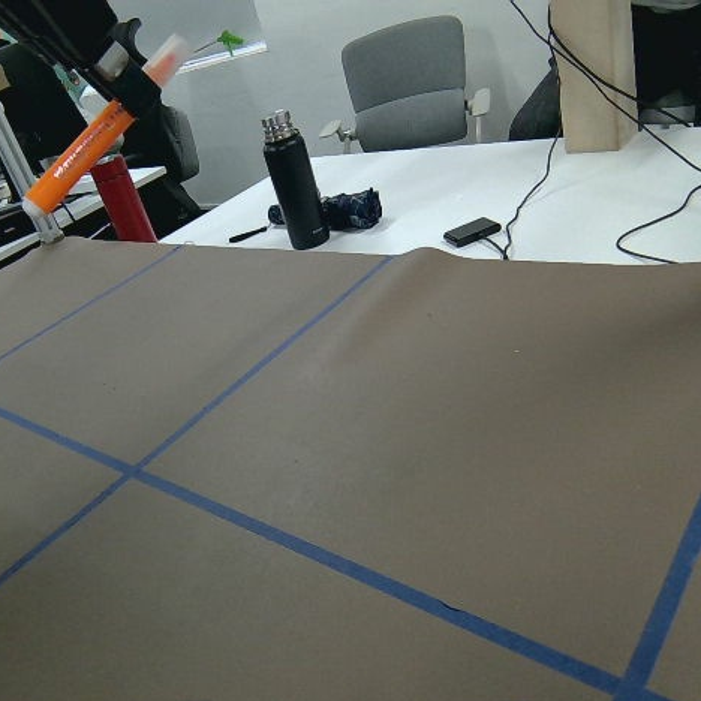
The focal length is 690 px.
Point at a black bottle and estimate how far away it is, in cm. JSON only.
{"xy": [286, 156], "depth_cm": 113.1}
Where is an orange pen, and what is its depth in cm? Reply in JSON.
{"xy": [113, 120], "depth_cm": 36.0}
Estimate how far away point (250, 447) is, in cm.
56.5
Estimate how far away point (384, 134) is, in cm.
252.3
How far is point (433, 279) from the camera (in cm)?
72.7
